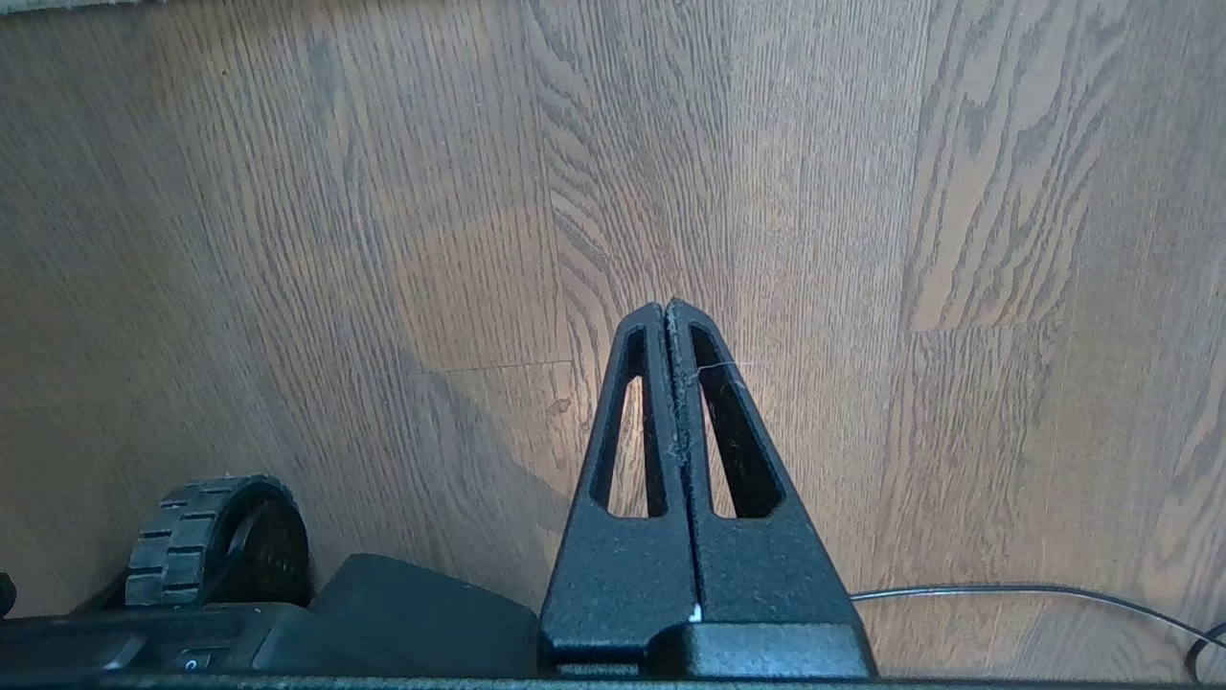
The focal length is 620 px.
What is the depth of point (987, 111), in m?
0.398
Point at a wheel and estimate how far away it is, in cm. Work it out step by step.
Pixel: (218, 552)
Opposite edges: (137, 540), (305, 539)
Size in pixels = sqrt((305 - 137)^2 + (540 - 539)^2) = 168 px
Physical size ≈ 12.0 cm
Depth = focal length * physical size / size in pixels = 620 * 12.0 / 168 = 44.3 cm
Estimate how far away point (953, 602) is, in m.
0.566
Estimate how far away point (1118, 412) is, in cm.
49.1
